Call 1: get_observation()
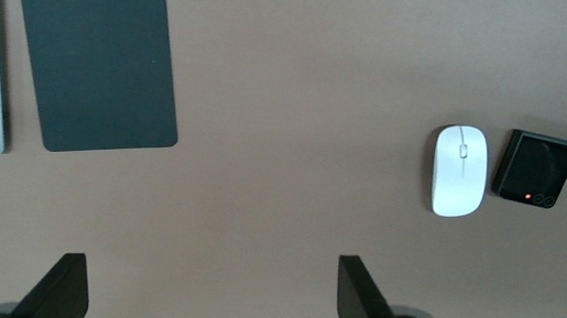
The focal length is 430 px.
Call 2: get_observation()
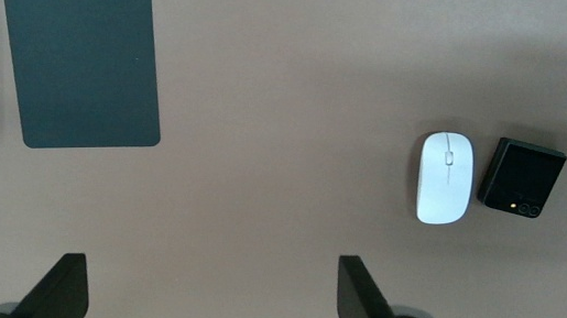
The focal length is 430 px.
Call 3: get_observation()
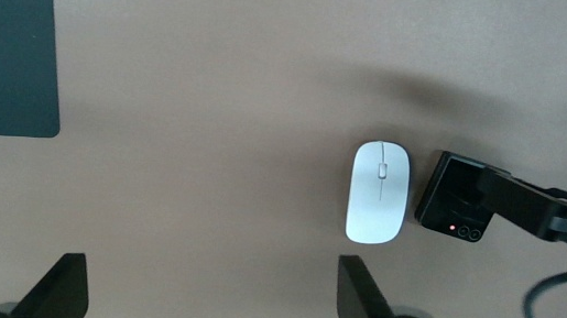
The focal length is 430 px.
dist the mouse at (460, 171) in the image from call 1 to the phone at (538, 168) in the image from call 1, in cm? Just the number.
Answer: 9.4
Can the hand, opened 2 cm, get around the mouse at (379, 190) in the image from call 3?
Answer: No
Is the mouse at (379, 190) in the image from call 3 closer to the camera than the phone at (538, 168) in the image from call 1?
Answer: Yes
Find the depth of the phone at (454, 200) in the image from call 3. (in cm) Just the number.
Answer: 43.4
